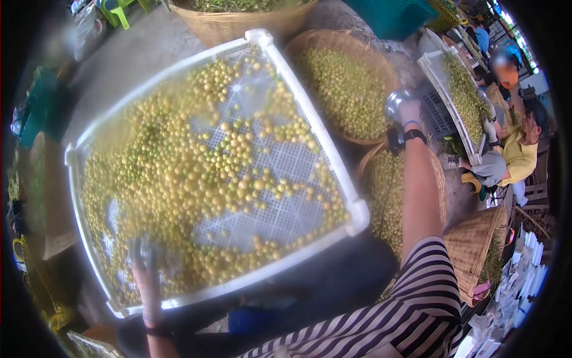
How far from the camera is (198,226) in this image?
37.1 centimetres

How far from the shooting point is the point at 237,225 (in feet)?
1.27

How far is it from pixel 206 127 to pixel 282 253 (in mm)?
338

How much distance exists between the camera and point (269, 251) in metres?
0.37

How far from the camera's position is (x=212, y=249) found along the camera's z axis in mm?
361

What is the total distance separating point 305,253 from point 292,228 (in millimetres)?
64

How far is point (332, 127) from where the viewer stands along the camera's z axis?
1.933ft

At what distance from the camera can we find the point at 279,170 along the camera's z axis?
0.41 m

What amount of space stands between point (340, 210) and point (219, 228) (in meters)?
0.28

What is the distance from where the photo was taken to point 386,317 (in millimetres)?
142

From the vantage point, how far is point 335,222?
1.324 feet

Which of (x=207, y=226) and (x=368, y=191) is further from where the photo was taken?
(x=368, y=191)

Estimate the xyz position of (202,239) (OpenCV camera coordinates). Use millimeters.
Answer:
(-181, 144, 368)

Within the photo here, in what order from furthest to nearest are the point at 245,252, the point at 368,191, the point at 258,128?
1. the point at 368,191
2. the point at 258,128
3. the point at 245,252

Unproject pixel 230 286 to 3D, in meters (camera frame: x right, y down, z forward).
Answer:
(-0.113, 0.237, 0.329)

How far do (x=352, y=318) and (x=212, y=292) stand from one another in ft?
0.97

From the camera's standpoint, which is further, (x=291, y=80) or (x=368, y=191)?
(x=368, y=191)

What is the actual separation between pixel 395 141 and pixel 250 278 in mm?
450

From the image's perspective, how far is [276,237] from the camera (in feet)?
1.27

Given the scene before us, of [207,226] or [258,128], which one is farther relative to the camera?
[258,128]

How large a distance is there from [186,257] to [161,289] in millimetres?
130

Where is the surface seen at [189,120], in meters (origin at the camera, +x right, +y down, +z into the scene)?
(-0.231, -0.136, 0.401)

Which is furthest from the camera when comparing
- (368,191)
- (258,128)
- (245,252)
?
(368,191)
